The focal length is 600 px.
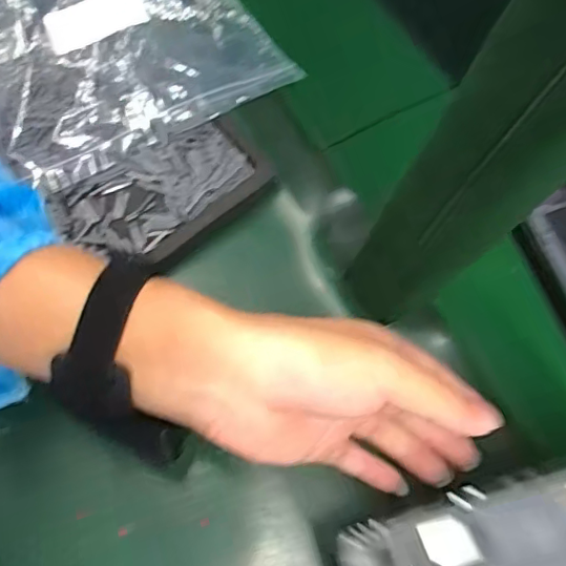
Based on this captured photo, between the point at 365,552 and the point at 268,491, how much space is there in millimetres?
97

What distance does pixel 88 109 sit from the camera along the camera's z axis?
39.6 cm

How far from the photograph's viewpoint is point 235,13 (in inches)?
18.09

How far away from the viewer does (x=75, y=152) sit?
1.279 ft

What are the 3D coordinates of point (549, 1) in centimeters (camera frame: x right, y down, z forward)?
(7.3, -7.9, 16.7)

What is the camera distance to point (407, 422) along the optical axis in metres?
0.324

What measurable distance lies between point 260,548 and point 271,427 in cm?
14.3

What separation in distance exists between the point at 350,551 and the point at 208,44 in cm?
33.9

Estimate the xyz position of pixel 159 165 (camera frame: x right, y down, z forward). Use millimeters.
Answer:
(-88, -84, 402)

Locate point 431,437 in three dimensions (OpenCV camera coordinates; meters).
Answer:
(0.070, 0.073, 0.327)

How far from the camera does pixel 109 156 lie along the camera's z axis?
1.298 ft

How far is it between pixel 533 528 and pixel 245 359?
14.7 centimetres

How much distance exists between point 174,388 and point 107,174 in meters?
0.206

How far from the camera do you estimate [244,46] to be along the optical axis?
44.2 cm

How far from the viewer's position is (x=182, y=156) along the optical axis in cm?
40.5

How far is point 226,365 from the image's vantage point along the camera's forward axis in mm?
237

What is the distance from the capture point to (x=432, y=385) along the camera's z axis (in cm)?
25.3

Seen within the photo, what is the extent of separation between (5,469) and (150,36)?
313 millimetres
